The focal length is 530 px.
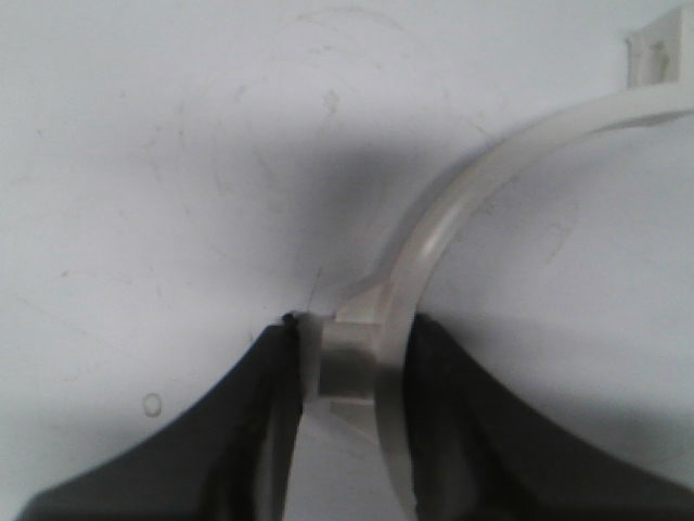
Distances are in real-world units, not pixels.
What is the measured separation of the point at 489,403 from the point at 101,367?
0.319 feet

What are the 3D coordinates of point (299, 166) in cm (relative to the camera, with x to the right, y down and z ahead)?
(-1.2, -1.7, 13.1)

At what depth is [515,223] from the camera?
130 mm

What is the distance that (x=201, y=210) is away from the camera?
0.433 ft

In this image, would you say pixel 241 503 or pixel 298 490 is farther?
pixel 298 490

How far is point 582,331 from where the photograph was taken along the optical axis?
130 mm

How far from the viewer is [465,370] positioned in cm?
9.6

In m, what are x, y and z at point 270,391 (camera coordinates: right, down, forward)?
(-0.013, 0.027, 0.092)

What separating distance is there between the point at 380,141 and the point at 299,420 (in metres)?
0.07

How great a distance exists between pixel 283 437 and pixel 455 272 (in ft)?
0.18

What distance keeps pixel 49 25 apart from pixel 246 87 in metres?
0.05

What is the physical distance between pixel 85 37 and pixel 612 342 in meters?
0.15

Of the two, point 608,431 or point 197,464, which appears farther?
point 608,431

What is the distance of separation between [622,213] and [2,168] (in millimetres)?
153

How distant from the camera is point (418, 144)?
0.13m

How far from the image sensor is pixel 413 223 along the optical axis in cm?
13.1

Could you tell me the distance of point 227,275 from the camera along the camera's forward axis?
13.2 centimetres

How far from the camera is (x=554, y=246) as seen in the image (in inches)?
5.12

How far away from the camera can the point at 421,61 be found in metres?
0.13

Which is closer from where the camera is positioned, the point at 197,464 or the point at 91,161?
the point at 197,464

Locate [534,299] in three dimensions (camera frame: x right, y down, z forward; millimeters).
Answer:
(45, 15, 131)
